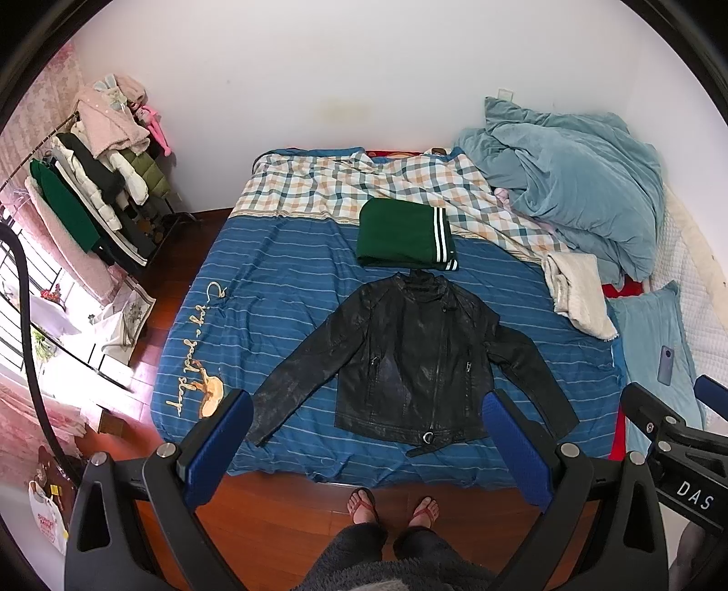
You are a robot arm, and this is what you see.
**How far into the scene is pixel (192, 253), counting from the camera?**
Somewhere near 170.7 centimetres.

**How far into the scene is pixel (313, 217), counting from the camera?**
Somewhere near 113.5 centimetres.

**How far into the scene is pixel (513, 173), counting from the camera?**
Somewhere near 100.6 centimetres.

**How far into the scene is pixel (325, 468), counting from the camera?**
Somewhere near 65.4 centimetres.

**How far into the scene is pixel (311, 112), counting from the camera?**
Somewhere near 122.7 centimetres.

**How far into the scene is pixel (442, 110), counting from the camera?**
Somewhere near 116.7 centimetres.

